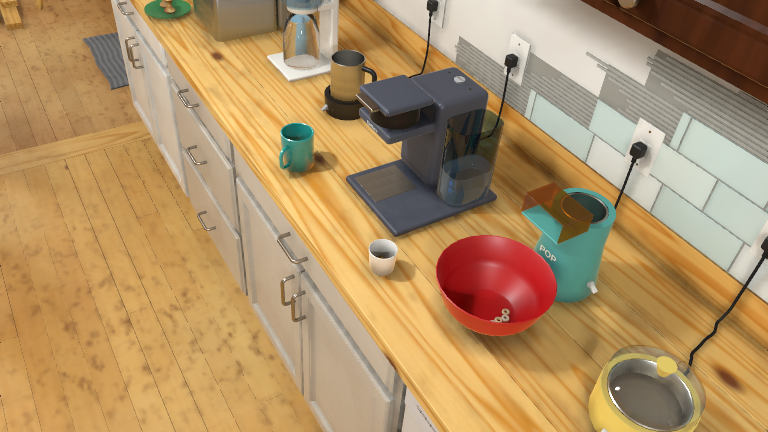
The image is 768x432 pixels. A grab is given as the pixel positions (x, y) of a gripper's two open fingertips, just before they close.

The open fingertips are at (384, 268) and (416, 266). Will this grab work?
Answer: No

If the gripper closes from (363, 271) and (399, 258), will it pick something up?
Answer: Yes

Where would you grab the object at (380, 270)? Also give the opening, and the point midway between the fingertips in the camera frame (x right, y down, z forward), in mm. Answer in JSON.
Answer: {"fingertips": [[366, 269], [399, 268]], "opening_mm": 67, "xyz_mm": [-2, 107, 1350]}

